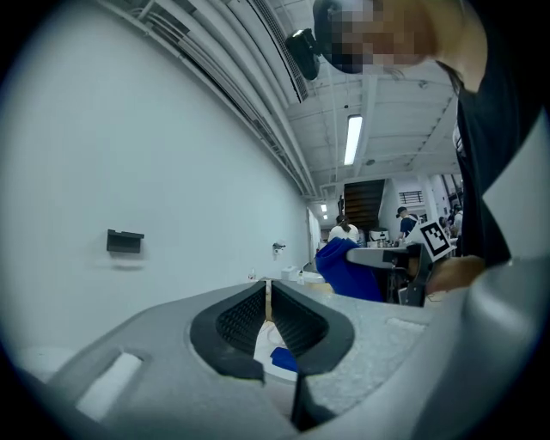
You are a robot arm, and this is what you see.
Estimate the distance from the camera to the spot at pixel (274, 223).
A: 6.5 ft
B: 9.5 ft
Answer:
A
Distance of the spot at pixel (366, 192) from the lens?
A: 11.0 ft
B: 24.7 ft
C: 16.5 ft
D: 7.4 ft
Answer:
A
Can you tell how far the spot at pixel (155, 238) is from the camera?
A: 0.6 ft
B: 3.1 ft
C: 1.1 ft
D: 1.9 ft
Answer:
D
Tell me the distance between the spot at pixel (366, 192) and the spot at pixel (274, 223).
A: 15.0 ft
B: 10.6 ft
C: 7.5 ft
Answer:
B
Which is farther away in this picture, the spot at pixel (381, 139) or the spot at pixel (296, 252)?
A: the spot at pixel (381, 139)
B: the spot at pixel (296, 252)
Answer:
B
How distant is the spot at pixel (187, 131) from the spot at pixel (381, 139)?
A: 9.7 ft
B: 17.6 ft
C: 31.9 ft
Answer:
A
